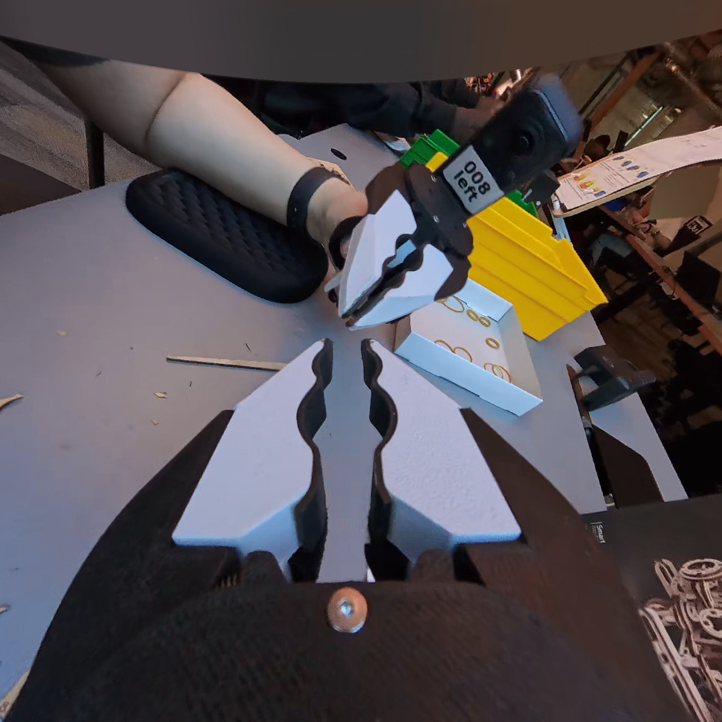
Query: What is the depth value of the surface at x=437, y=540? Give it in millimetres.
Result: 64
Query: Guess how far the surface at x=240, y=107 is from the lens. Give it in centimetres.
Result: 33.7
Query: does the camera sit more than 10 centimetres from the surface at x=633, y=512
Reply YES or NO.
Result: YES
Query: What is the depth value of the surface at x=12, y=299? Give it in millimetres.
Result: 204
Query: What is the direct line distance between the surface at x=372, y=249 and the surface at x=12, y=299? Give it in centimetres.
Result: 22.0
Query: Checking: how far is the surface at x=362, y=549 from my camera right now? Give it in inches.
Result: 8.3
